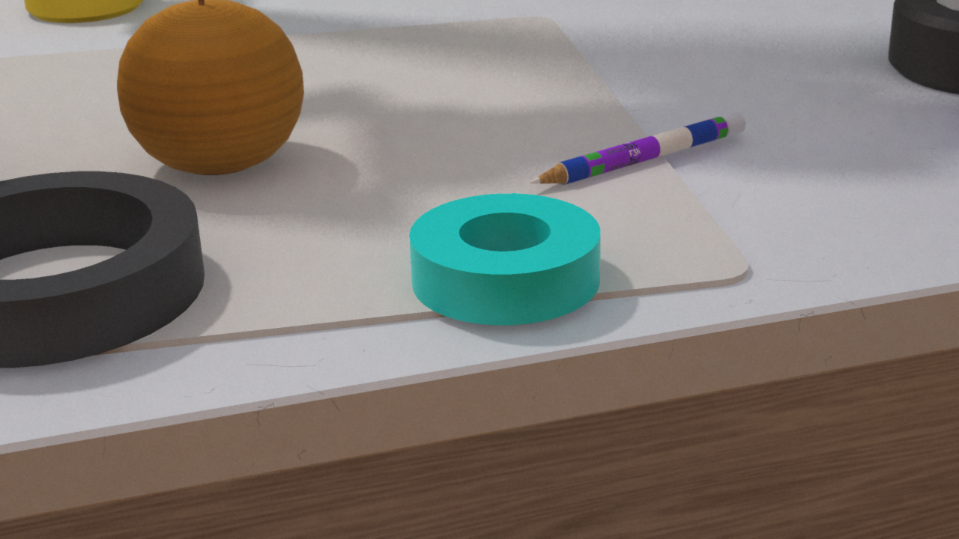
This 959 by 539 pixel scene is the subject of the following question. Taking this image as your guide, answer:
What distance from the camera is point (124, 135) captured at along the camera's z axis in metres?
0.637

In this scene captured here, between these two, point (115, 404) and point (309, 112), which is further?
point (309, 112)

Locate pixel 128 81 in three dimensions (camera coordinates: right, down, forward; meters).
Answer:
(-0.140, -0.075, 0.560)

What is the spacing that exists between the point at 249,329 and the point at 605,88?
0.270m

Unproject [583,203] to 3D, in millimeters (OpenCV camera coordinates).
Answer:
(41, -26, 555)

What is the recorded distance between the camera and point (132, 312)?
461 millimetres

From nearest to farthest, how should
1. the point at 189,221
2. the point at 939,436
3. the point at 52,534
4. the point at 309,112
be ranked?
the point at 189,221, the point at 309,112, the point at 52,534, the point at 939,436

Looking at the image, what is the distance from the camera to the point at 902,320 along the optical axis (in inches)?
19.30

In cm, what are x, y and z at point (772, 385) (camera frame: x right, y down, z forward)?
(32.9, 13.1, 157.7)

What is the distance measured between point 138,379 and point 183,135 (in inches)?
5.47

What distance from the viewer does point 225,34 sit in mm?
554

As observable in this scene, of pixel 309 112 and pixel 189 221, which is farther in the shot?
pixel 309 112

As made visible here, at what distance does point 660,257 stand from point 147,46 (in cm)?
21.8

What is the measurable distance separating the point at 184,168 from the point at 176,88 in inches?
1.53

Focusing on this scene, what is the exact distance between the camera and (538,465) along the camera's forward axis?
1.450 m

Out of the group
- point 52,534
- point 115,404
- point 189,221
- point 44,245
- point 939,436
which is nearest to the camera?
point 115,404

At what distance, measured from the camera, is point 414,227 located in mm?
494

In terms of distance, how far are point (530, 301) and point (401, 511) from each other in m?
0.952

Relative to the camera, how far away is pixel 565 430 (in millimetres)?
1508

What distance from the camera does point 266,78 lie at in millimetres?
559

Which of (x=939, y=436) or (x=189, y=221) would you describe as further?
(x=939, y=436)

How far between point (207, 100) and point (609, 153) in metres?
0.164

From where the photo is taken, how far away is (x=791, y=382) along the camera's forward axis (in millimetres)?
1581
